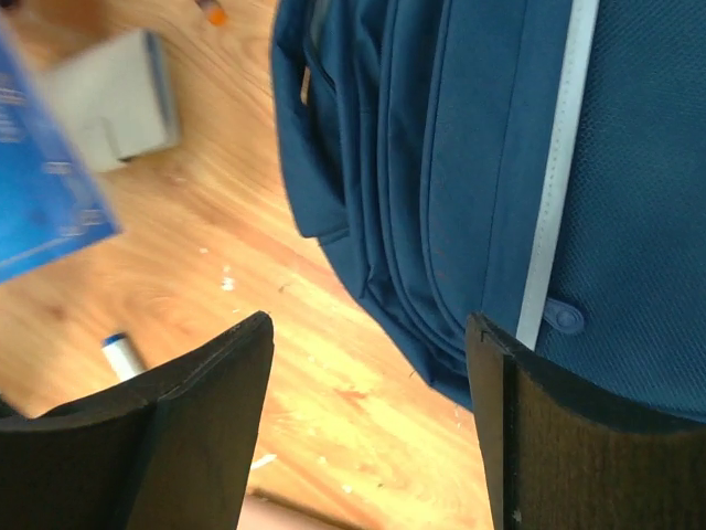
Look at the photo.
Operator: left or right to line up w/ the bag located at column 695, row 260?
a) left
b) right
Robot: b)
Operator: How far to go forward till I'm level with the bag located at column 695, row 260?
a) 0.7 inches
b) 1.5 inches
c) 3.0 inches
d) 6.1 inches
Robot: b)
